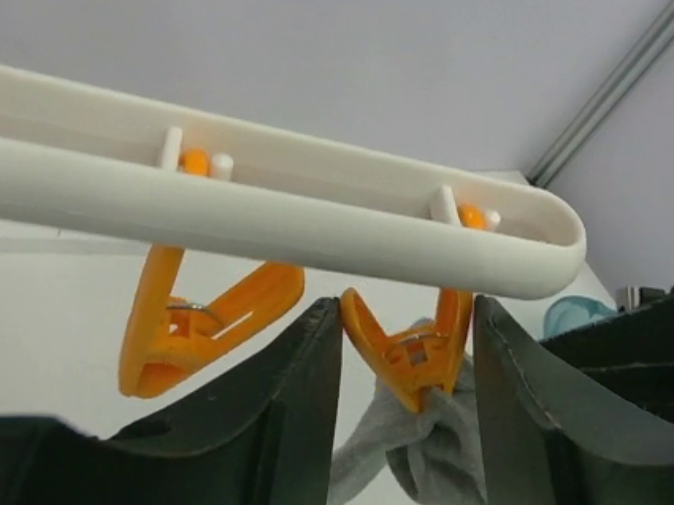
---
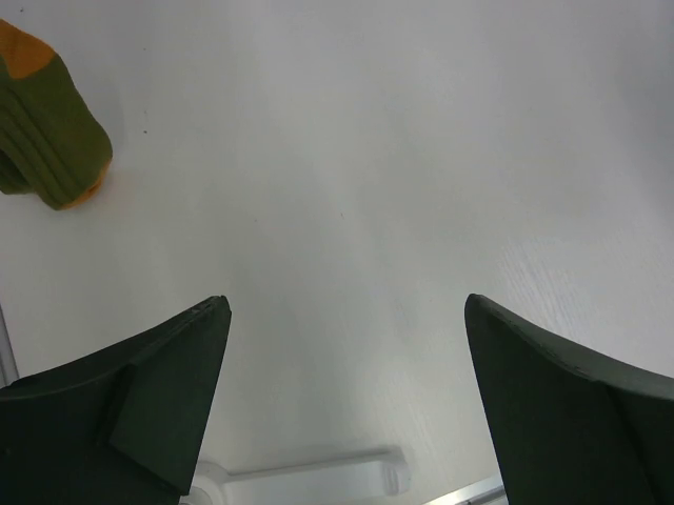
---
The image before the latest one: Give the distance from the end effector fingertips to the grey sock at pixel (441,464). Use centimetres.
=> 5.6
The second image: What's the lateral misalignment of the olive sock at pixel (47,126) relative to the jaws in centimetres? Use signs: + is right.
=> -22.3
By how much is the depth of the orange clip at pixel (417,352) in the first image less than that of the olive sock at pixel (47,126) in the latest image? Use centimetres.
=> 15.1
